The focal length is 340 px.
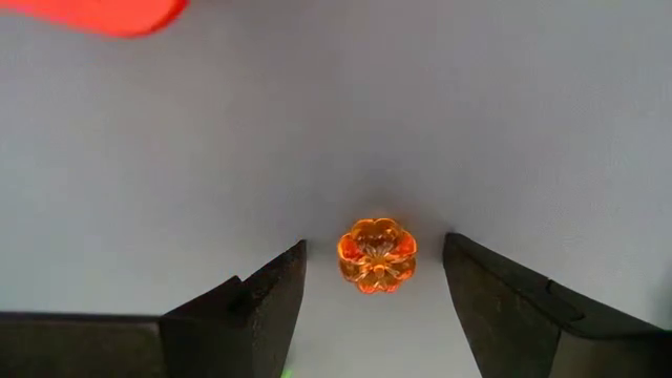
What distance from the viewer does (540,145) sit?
0.096 m

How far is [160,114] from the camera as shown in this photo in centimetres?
9.4

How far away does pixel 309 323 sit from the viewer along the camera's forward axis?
0.382 ft

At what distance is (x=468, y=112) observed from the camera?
9.3 centimetres

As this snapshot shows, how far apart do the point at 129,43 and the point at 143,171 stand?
35mm

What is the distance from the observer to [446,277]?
10.4 centimetres

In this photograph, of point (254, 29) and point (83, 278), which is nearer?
point (254, 29)

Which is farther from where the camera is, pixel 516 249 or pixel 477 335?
pixel 516 249

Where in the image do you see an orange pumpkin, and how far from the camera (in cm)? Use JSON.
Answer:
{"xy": [375, 255], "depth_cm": 10.0}

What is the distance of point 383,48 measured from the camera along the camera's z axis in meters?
0.088

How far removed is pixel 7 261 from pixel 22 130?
0.152 ft

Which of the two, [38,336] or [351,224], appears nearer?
[38,336]

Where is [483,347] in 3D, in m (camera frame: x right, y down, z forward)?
(0.035, 0.037, 0.081)

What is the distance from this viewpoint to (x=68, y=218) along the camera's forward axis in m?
0.105

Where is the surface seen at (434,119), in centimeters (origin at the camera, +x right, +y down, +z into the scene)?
(2.6, -2.0, 9.4)

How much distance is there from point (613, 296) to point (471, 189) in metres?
0.064

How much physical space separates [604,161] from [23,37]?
162mm

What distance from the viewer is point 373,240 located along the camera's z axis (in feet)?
0.327
